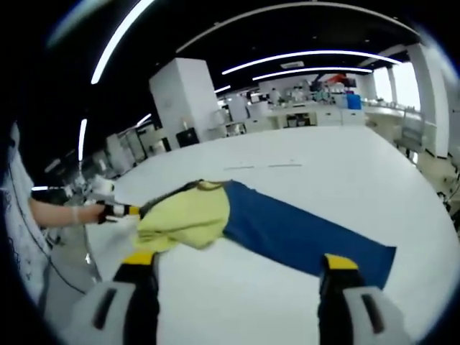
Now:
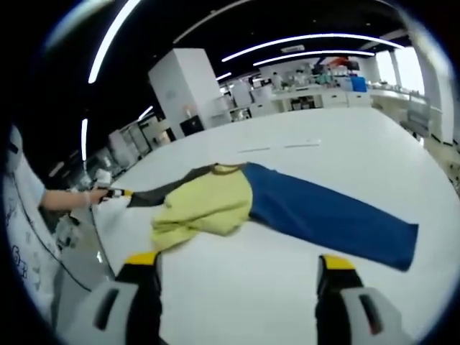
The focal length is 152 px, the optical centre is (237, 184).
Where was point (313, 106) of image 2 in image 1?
[309, 123]
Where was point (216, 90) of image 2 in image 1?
[214, 102]
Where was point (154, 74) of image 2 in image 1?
[155, 82]
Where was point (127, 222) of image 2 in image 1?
[114, 228]
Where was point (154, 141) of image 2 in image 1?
[150, 149]
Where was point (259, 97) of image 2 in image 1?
[254, 112]
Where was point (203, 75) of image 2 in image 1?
[201, 86]
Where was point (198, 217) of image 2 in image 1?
[178, 229]
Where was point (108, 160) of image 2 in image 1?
[104, 164]
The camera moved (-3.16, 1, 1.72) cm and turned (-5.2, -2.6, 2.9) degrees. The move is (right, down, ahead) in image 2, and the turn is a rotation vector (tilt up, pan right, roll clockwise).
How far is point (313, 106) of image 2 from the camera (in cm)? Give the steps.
Same point in image 1: (309, 123)
Lens distortion: too large to triangulate
Depth by eye ≈ 367.7 cm
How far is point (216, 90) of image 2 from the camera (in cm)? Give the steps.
Same point in image 1: (214, 102)
Lens distortion: too large to triangulate
Depth by eye ≈ 289.4 cm
